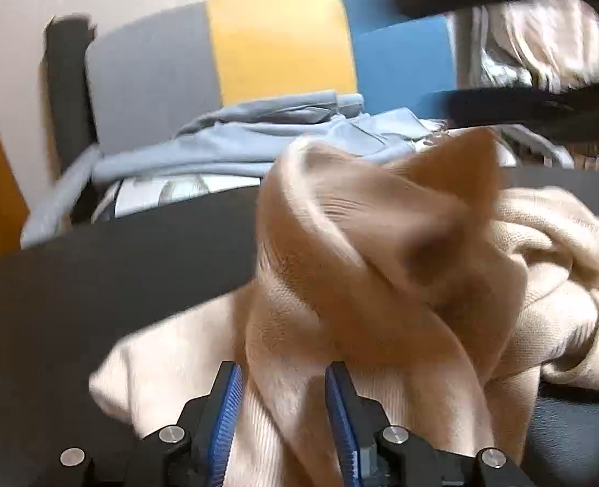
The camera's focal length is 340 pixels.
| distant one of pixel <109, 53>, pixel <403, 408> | Pixel <109, 53>. |
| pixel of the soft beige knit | <399, 283> |
